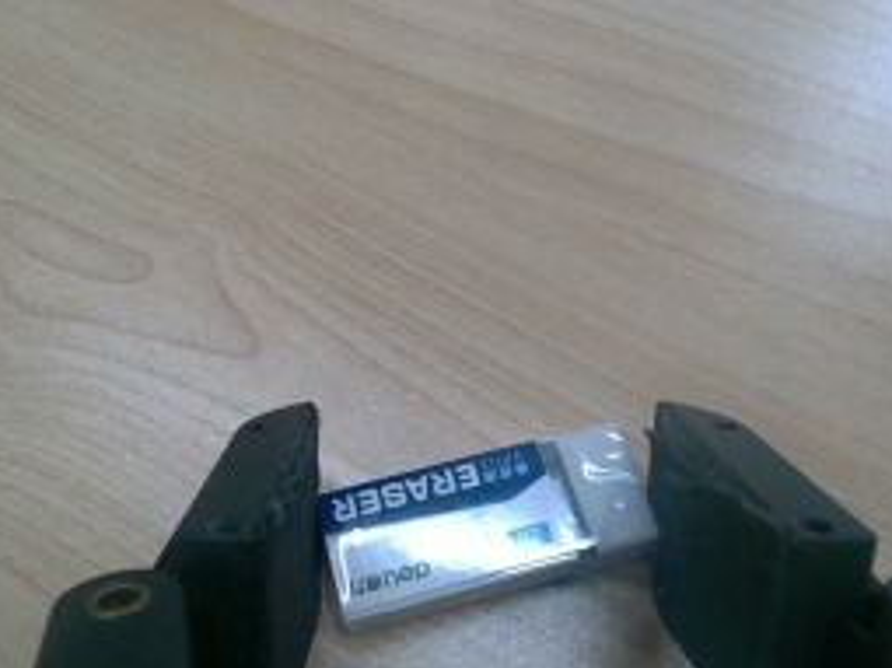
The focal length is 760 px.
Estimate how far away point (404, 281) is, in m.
0.13
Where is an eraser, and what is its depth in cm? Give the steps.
Location: (466, 529)
Edges: (331, 565), (639, 485)
Apparent size = sqrt((639 - 331)**2 + (565 - 485)**2) = 318 px
True size ~ 3.8 cm
Distance = focal length * true size / apparent size = 760 * 3.8 / 318 = 9.1 cm
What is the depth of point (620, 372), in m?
0.12
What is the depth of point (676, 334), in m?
0.12
